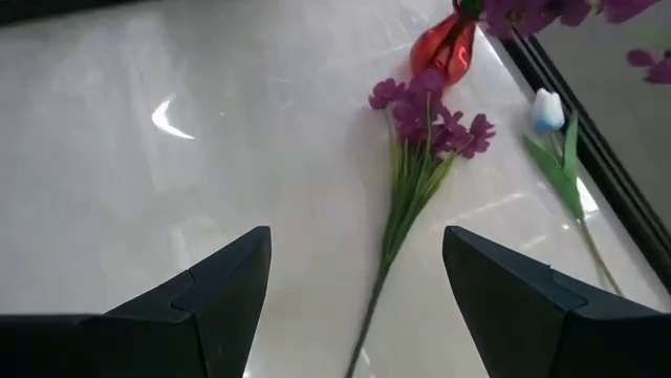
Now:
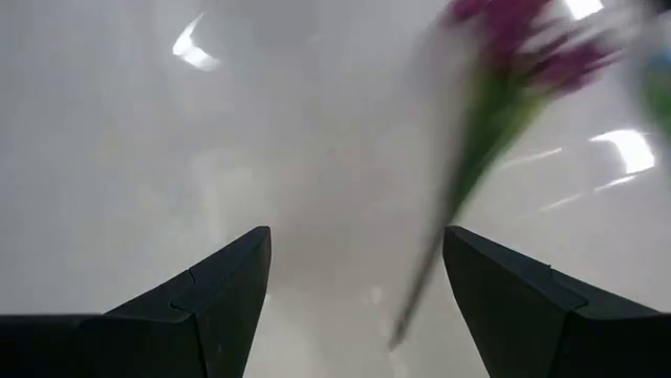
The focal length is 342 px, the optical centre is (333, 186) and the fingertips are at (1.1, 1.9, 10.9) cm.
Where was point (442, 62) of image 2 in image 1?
[369, 140]
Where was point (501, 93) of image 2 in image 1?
[417, 163]
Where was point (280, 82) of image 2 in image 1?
[245, 154]
